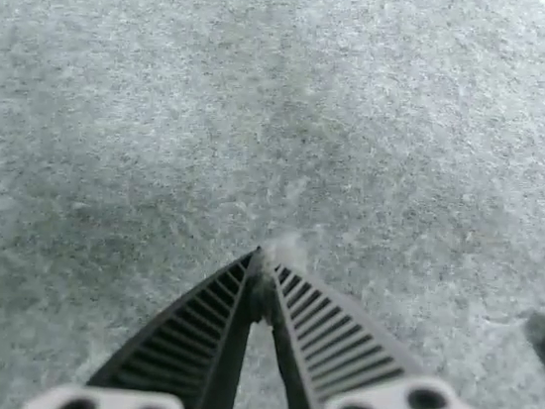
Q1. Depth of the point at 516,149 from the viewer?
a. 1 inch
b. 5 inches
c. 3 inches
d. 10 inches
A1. d. 10 inches

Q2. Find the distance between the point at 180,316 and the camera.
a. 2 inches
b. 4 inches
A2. b. 4 inches

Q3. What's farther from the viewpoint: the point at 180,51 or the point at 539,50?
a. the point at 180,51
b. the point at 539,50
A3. b. the point at 539,50

